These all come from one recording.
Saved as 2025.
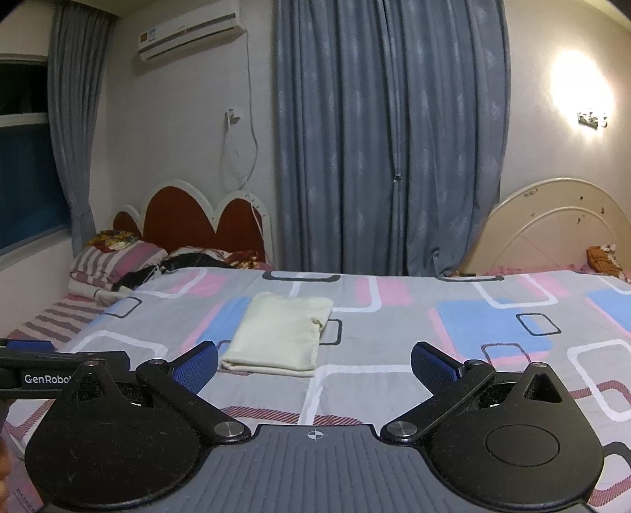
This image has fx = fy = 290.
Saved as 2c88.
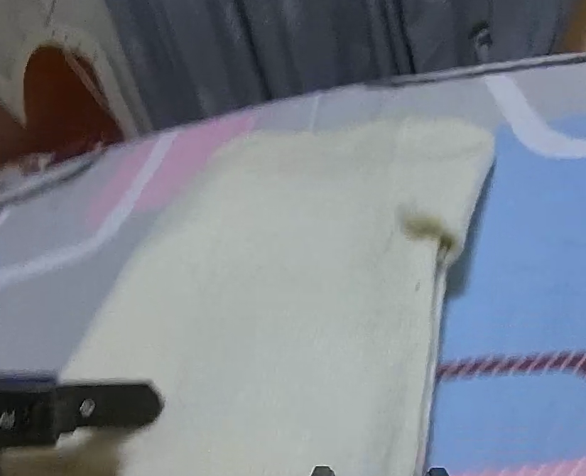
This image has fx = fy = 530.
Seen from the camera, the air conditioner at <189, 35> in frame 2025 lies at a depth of one hundred thirty-four centimetres.
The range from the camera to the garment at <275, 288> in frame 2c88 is twenty-two centimetres.
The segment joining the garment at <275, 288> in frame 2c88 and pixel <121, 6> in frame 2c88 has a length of one hundred thirty-seven centimetres.
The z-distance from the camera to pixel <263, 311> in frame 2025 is sixty-five centimetres.
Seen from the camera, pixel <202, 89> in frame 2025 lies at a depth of one hundred sixty centimetres.
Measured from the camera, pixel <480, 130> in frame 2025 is one hundred thirty-three centimetres away.
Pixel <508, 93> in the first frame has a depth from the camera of one hundred twenty-two centimetres.
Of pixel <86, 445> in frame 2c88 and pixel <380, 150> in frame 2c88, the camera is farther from pixel <380, 150> in frame 2c88.
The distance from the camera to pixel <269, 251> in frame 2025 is one hundred eighty-seven centimetres.
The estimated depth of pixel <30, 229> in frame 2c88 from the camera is fifty-one centimetres.
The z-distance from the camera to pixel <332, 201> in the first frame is one hundred sixty-five centimetres.
